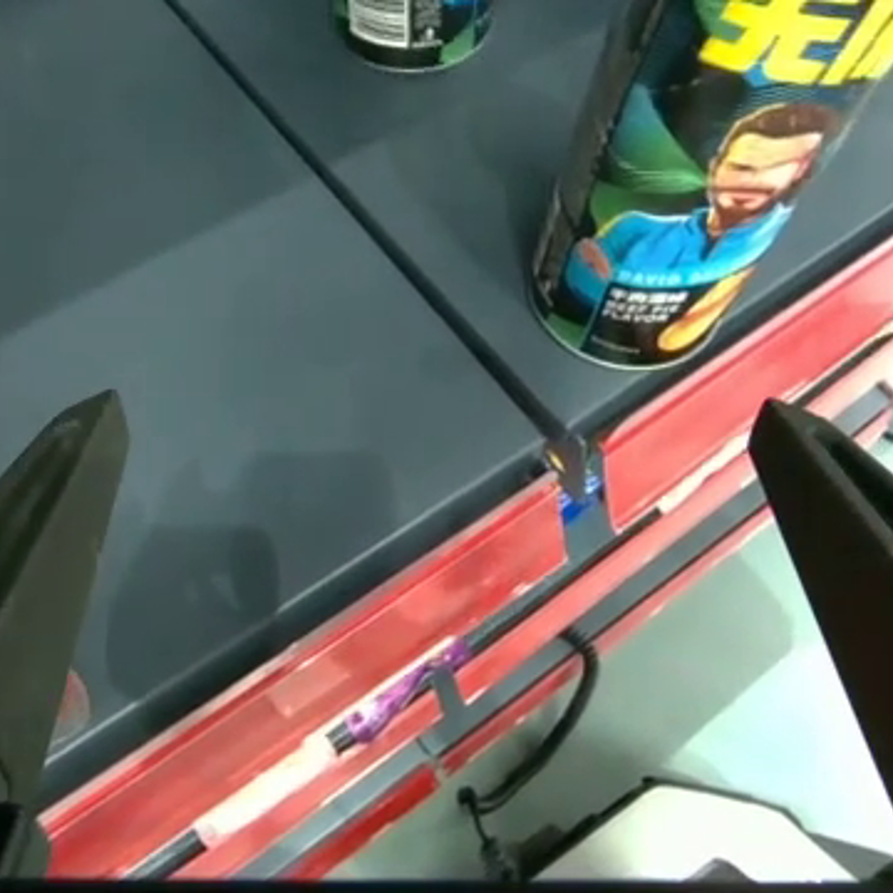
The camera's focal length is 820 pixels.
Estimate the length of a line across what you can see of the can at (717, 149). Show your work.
Physical size: about 6.2 cm
Endpoints: (598, 68), (794, 202)
Size in the image = sqrt((794 - 598)^2 + (202 - 68)^2) = 237 px
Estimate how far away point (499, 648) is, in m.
0.644
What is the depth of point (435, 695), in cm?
63.1
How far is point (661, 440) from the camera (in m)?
0.279
